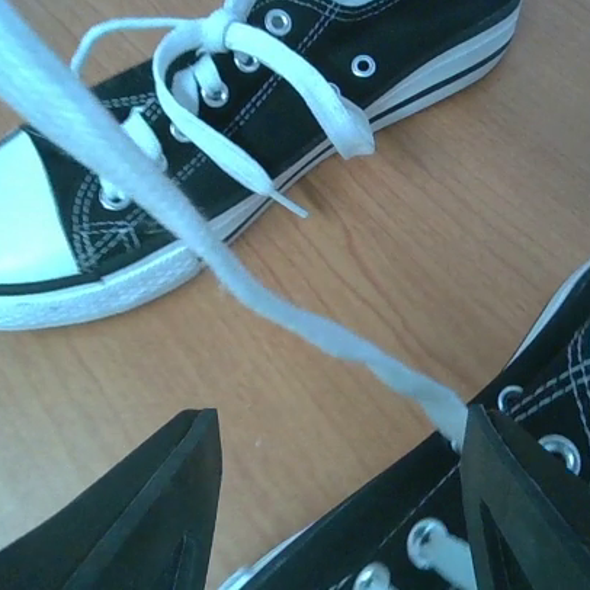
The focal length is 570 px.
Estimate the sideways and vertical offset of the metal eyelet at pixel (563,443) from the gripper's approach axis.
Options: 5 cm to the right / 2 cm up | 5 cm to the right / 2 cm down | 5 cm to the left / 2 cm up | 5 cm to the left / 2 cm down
5 cm to the right / 2 cm down
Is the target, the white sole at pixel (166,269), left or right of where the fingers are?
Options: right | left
left
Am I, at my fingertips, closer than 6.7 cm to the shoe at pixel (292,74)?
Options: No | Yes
No
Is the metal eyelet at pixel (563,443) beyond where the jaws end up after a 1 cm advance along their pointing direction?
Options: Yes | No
Yes
